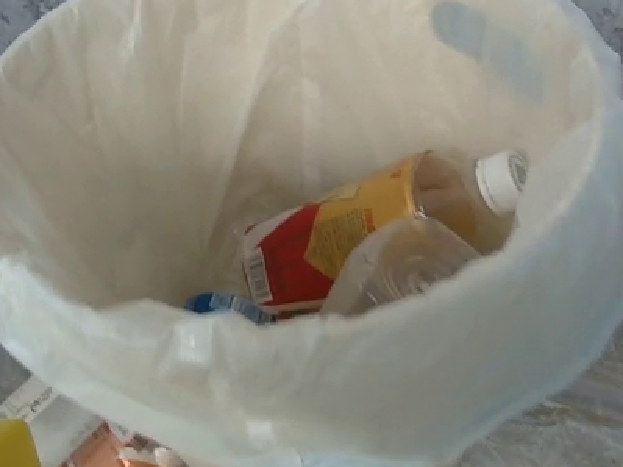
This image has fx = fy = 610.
Ignoring sideways offset, the red-and-yellow labelled bottle located at (336, 236) is ahead of the fingertips along the tool axis by 234 mm.
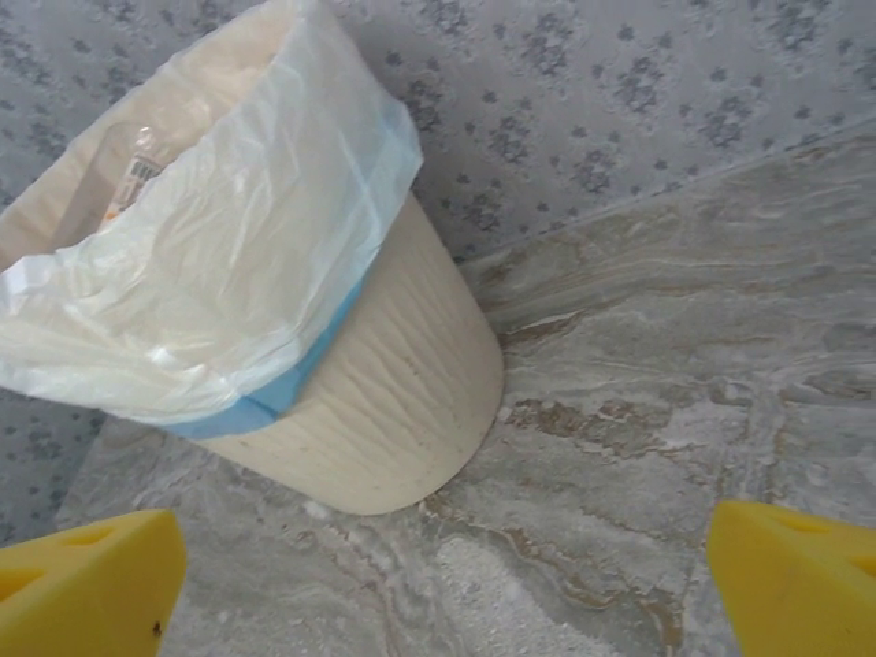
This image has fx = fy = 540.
Ignoring sideways offset, the bin located at (356, 411) is ahead of the fingertips along the tool axis by 191 mm.
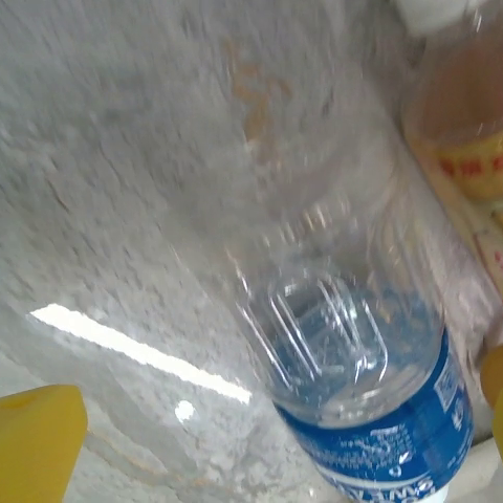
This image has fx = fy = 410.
Ignoring sideways offset, the blue label located at (391, 442) is ahead of the fingertips along the tool axis by 17 mm.
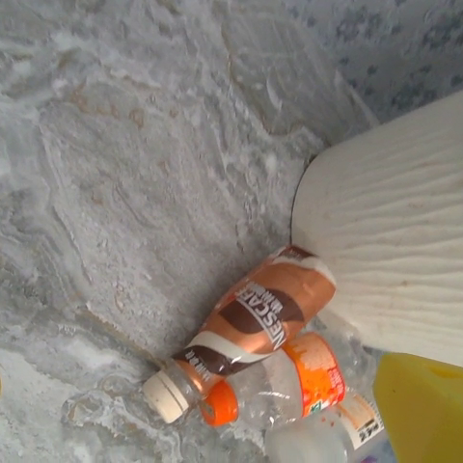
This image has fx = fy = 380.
Ignoring sideways offset, the cream cap located at (167, 394) is ahead of the fingertips along the tool axis by 112 mm.
